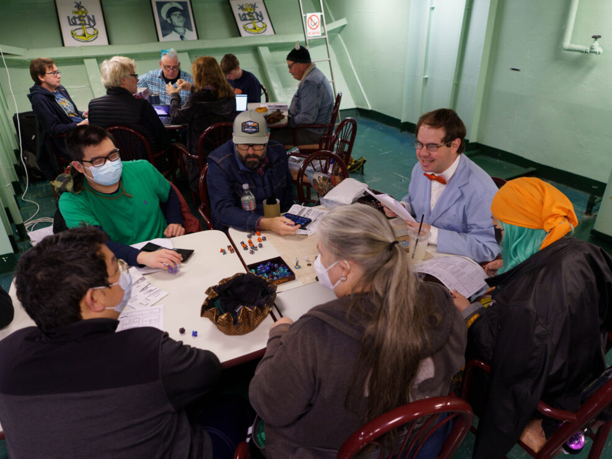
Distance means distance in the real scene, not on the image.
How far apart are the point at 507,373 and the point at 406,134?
544 centimetres

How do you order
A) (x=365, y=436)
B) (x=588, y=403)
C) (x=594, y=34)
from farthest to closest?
(x=594, y=34) > (x=588, y=403) > (x=365, y=436)

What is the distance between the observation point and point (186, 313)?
4.90 ft

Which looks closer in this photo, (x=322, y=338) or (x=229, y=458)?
(x=322, y=338)

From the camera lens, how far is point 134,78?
3.50m

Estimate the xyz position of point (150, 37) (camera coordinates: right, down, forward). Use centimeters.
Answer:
(-248, -306, 608)

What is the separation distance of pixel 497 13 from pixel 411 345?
4.97m

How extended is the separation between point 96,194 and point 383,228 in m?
1.64

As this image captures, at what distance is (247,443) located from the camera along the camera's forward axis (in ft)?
4.08

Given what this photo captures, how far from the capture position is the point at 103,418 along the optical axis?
0.89 metres

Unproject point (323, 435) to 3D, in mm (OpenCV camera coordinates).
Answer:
(47, 554, 1029)

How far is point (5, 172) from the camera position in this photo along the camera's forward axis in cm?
358

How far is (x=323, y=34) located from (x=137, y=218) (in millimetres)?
6065

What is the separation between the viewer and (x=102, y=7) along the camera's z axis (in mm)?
5771

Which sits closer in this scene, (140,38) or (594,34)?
(594,34)

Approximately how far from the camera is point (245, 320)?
1.36m

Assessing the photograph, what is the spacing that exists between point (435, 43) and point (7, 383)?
5951 millimetres

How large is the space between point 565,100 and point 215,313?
4.26 metres

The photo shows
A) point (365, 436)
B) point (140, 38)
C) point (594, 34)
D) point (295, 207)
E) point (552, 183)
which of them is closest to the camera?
point (365, 436)

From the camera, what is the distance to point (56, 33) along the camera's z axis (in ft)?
18.3

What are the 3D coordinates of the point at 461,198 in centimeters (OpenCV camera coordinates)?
(81, -16, 201)

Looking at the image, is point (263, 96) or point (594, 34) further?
point (263, 96)

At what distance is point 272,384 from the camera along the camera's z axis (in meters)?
1.00
